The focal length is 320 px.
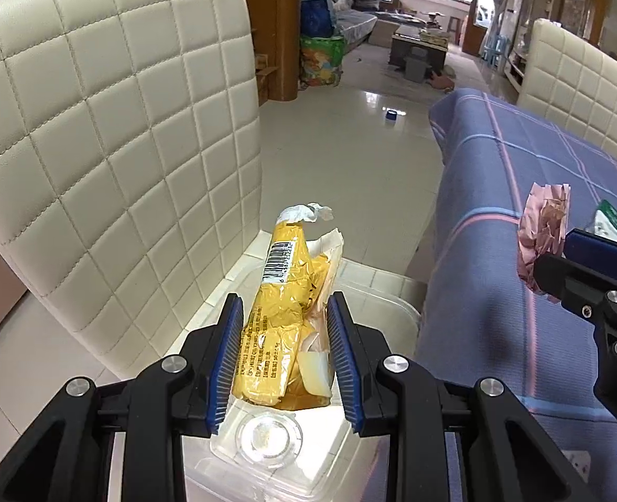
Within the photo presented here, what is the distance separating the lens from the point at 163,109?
0.298m

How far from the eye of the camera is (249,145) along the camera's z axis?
1.508 feet

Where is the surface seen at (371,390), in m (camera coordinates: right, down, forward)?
(0.016, 0.034, 0.073)

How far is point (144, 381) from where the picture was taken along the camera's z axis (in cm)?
6.7

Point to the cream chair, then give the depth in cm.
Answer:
(101, 127), 23.4 cm

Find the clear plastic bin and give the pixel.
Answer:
[386,310]

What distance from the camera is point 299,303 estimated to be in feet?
0.394

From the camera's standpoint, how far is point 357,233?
1.338m

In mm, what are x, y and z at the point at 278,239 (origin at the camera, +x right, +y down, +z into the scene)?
(-13, -5, 137)

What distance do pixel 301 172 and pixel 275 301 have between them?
1.526 m

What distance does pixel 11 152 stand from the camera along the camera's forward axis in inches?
6.02

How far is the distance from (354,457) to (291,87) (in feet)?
7.571

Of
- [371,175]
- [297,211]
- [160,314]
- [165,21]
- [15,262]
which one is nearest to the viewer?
[297,211]

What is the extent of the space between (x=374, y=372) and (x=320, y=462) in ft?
1.252

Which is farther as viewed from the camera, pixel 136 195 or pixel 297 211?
pixel 136 195

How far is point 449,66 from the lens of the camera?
128.14 inches

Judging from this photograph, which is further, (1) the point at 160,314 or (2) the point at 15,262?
(1) the point at 160,314

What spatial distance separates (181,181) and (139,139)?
0.089m

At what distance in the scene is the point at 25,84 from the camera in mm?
146

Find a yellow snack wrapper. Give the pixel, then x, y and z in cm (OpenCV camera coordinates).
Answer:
(280, 310), at (-1.0, 2.2, 11.8)
